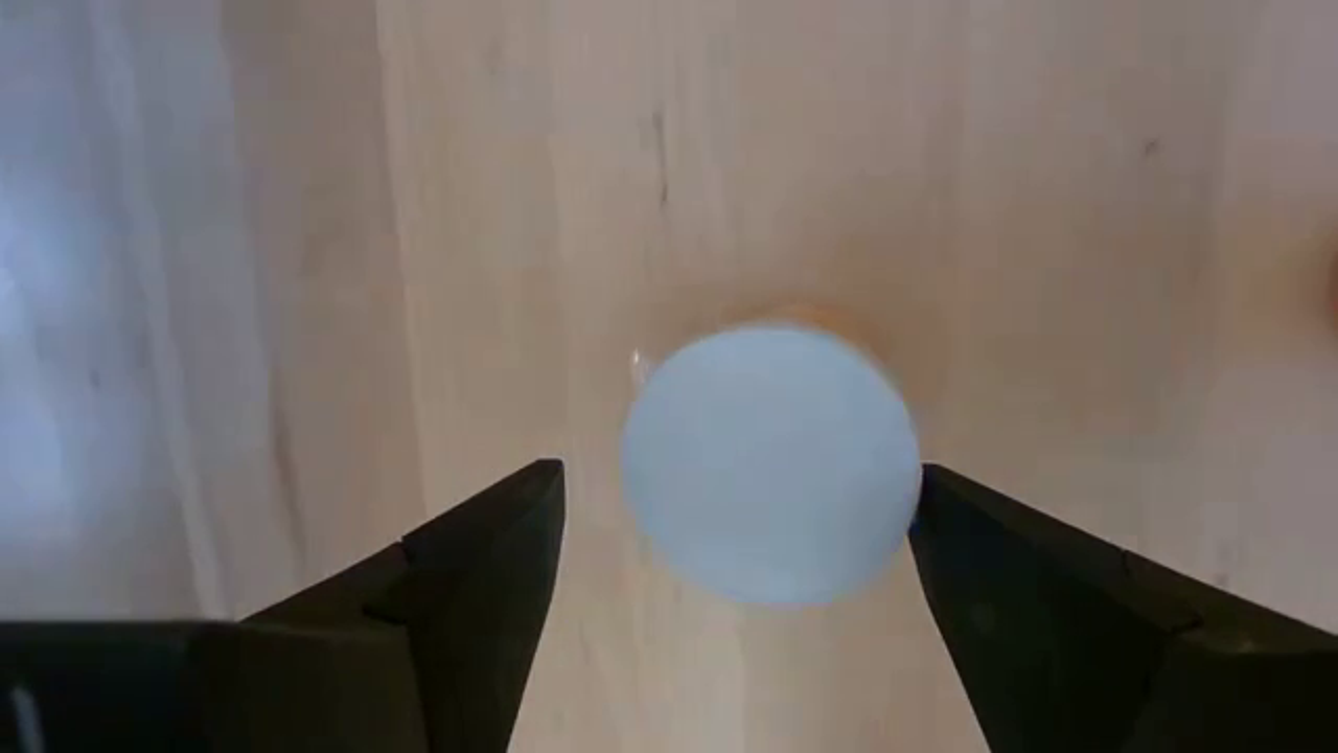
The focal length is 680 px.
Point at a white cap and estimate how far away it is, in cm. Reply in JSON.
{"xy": [768, 431], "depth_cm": 9.6}
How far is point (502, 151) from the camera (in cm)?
16.9
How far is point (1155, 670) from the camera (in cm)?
5.8
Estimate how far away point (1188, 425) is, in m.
0.14
